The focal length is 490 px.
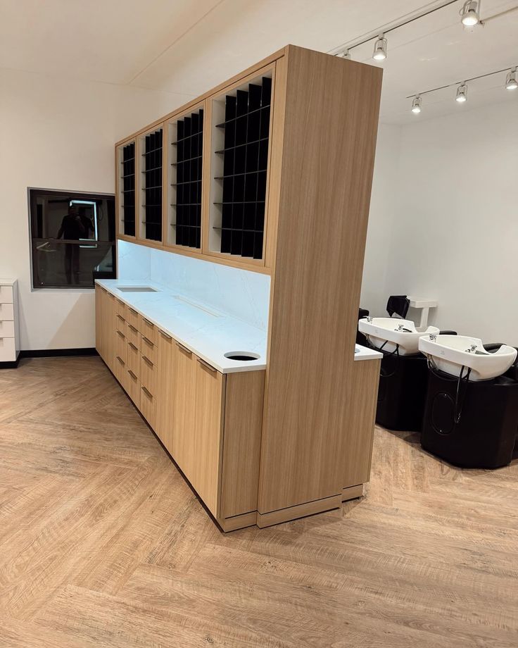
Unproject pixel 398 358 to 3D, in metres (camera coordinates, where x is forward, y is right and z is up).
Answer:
(4.24, 1.21, -0.30)

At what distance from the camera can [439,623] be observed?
2.23 m

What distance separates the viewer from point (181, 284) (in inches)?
210

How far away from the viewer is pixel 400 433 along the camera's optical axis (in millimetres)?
4352

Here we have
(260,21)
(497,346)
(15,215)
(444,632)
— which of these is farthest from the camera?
(15,215)

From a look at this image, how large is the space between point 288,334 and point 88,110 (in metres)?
4.32

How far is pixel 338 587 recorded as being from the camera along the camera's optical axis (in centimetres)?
242

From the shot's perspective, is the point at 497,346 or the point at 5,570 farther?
the point at 497,346

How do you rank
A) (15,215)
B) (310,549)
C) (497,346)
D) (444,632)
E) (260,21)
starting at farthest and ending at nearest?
(15,215), (497,346), (260,21), (310,549), (444,632)

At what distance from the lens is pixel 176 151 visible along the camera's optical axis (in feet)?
13.4

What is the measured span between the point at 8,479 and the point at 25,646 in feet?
4.78

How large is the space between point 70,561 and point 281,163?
2272 mm

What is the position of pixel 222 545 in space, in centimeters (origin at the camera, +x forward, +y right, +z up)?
(268, -20, -122)

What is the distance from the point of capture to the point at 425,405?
156 inches

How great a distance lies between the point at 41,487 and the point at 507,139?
539cm

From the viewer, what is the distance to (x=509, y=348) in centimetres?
372

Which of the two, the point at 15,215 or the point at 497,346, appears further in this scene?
the point at 15,215

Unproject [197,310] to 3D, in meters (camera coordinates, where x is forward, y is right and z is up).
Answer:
(4.34, -0.55, 0.12)

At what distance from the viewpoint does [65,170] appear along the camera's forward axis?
555cm

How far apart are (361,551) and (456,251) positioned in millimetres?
4108

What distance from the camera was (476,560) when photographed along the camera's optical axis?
8.81 ft

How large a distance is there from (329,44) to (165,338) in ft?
8.60

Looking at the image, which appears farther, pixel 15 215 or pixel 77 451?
pixel 15 215
